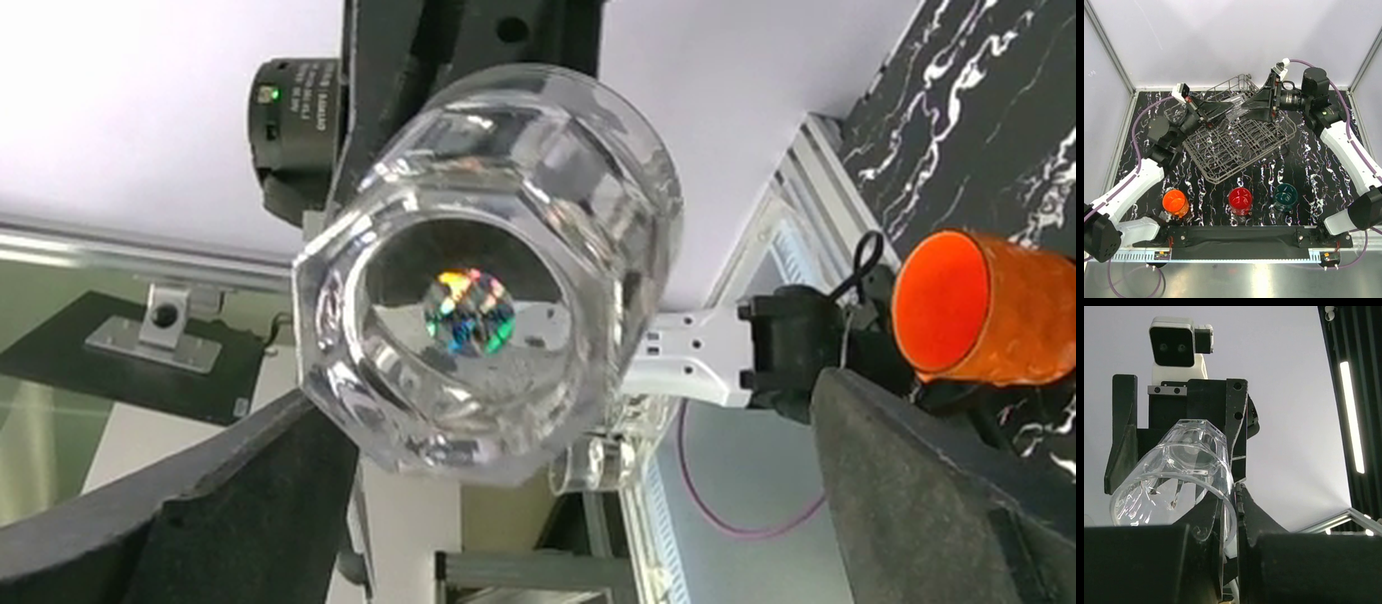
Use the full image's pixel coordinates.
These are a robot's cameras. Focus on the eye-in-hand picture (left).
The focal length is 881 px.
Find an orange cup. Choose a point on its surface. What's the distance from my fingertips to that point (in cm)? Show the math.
Where the fingertips would meet: at (585, 374), depth: about 14.9 cm
Orange cup: at (992, 307), depth: about 48.7 cm
Ahead = object depth - fingertip depth = 48.7 - 14.9 = 33.8 cm
Right of the fingertips: about 22.2 cm
Down from the fingertips: about 0.7 cm
Straight-line distance = sqrt(ahead^2 + right^2 + down^2) = sqrt(33.8^2 + 22.2^2 + 0.7^2) = 40.4 cm
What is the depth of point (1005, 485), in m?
0.087
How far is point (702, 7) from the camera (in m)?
0.775
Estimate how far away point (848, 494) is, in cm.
12.6
